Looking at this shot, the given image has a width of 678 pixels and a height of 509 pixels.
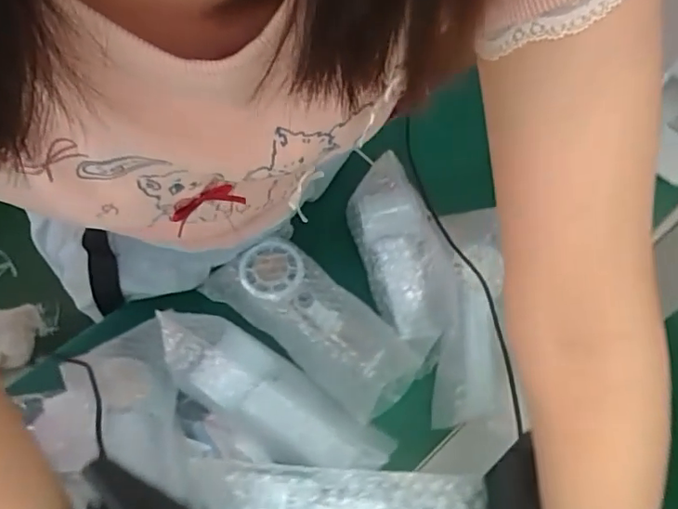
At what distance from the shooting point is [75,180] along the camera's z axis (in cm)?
22.3

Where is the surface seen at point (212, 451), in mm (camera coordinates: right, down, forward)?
(-108, 168, 460)

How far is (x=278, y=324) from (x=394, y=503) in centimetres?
17.4

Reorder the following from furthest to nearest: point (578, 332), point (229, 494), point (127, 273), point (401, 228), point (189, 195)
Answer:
point (401, 228), point (127, 273), point (229, 494), point (189, 195), point (578, 332)

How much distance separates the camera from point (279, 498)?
390 mm

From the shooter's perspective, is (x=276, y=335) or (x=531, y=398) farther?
(x=276, y=335)

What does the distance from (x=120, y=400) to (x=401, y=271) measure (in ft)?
0.847

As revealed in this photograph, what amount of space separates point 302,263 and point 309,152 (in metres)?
0.243

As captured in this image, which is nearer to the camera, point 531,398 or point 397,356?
point 531,398

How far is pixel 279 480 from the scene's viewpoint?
0.395 metres

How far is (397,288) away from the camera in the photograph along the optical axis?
1.610ft

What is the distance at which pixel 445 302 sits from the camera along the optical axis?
1.548ft

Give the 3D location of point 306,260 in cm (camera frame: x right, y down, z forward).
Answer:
(-2.9, 0.6, 49.8)

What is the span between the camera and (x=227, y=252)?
49.0cm

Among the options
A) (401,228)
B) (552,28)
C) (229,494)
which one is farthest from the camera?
(401,228)

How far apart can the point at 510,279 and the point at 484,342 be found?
212mm

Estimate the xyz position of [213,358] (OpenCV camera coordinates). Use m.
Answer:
(-0.100, 0.082, 0.431)

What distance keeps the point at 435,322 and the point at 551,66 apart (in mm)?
301

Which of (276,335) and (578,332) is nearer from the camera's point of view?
(578,332)

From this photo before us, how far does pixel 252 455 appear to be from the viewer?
46.4 cm

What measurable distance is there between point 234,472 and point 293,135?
27.2 centimetres

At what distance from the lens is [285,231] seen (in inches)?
20.81

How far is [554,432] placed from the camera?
0.883ft
